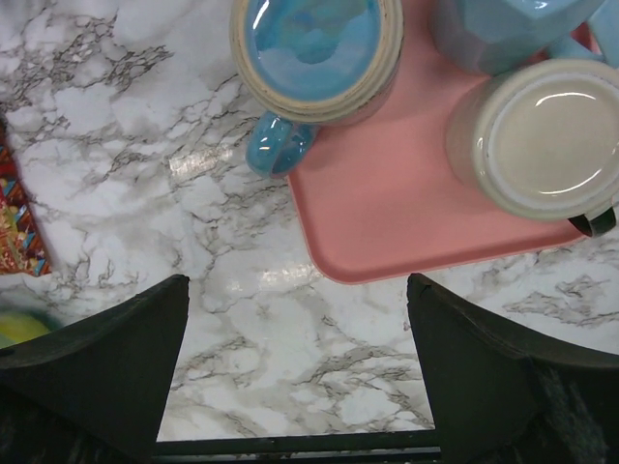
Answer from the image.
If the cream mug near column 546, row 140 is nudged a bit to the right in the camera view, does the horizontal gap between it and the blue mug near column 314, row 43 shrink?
no
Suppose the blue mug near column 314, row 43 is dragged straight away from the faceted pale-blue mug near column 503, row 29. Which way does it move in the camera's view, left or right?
left
